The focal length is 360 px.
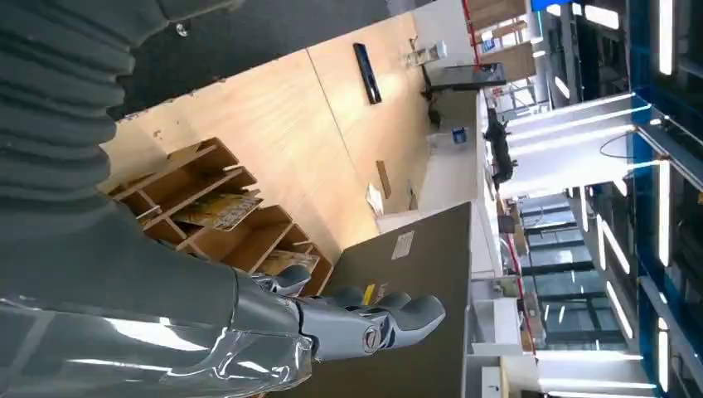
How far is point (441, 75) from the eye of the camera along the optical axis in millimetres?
1670

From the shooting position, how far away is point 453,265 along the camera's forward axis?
439 mm

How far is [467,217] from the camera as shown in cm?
51.5

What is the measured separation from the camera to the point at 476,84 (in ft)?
5.129

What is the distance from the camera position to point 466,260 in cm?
43.2

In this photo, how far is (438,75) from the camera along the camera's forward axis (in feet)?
5.486

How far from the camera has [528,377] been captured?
9.990 feet
